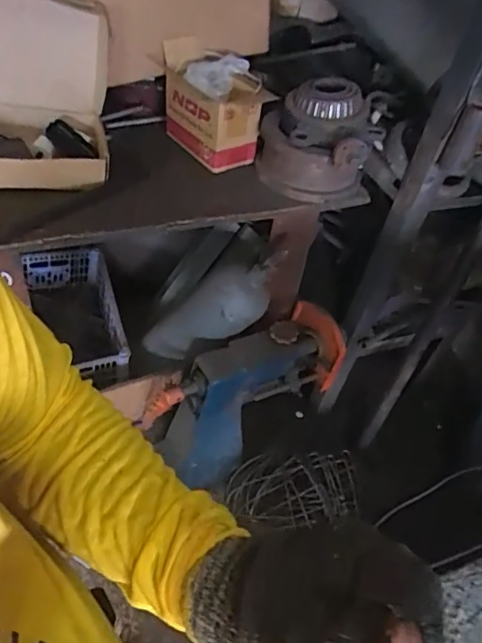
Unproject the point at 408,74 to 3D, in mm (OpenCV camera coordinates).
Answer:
(398, -592, 1290)

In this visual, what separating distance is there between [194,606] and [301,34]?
1524 mm

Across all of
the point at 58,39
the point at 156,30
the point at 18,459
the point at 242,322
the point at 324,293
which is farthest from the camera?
the point at 324,293

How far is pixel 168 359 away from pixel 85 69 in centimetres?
73.4

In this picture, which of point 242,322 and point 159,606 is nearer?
point 159,606

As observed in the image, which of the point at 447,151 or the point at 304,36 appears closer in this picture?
the point at 447,151

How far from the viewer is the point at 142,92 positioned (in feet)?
3.942

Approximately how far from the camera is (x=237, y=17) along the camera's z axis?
111.6 centimetres

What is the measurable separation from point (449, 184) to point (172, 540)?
954 millimetres

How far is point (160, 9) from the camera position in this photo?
1288 mm

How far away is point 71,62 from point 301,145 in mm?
471

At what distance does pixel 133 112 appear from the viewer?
1.234 meters

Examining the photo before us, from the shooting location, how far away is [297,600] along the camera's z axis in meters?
0.234

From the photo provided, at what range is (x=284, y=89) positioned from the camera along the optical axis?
4.018ft

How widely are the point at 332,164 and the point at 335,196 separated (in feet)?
0.250

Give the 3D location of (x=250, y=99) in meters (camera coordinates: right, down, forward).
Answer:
(0.015, -0.436, 1.030)

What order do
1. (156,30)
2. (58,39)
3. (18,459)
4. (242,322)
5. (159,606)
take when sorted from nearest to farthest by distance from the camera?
1. (159,606)
2. (18,459)
3. (58,39)
4. (242,322)
5. (156,30)

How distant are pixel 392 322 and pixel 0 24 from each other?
1.094m

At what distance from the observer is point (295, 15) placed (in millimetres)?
1548

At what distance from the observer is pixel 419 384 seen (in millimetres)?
1732

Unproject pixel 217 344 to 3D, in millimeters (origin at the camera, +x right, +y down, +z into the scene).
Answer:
(-60, 53, 1231)

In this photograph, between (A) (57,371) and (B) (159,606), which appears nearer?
(B) (159,606)

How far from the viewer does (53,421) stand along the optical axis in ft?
1.093
